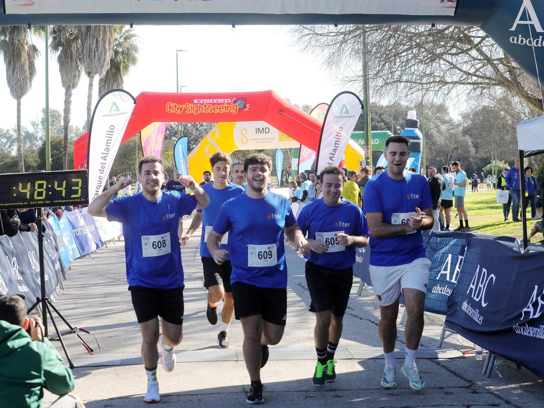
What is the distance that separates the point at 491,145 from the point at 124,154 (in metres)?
36.1

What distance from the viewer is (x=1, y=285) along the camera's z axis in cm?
749

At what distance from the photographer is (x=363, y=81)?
1724cm

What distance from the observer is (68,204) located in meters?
7.21

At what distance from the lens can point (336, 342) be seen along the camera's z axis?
593cm

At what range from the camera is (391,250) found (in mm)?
5754

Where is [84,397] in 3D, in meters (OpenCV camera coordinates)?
(-1.55, 1.60, 5.46)

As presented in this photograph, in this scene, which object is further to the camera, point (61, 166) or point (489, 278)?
point (61, 166)

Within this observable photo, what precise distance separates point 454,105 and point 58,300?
11085 mm

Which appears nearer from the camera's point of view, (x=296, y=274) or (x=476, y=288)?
(x=476, y=288)

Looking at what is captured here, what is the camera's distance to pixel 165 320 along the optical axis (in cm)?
572

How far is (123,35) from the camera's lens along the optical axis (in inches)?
1511

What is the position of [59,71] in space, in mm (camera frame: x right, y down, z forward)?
(-10819, -6779, 33695)

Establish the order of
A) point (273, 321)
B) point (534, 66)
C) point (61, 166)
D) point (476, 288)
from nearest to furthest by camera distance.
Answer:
point (273, 321) < point (476, 288) < point (534, 66) < point (61, 166)

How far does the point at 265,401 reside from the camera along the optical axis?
17.4 feet

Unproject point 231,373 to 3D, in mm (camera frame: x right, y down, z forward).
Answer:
(-379, 1595, 6199)

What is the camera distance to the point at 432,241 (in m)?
7.79

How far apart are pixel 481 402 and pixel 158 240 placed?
2944 millimetres

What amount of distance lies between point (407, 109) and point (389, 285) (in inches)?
508

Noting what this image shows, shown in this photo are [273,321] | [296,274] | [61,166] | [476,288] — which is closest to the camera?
[273,321]

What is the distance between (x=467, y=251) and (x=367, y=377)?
1870 millimetres

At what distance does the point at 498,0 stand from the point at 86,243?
12288mm

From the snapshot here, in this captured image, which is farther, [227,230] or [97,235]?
[97,235]
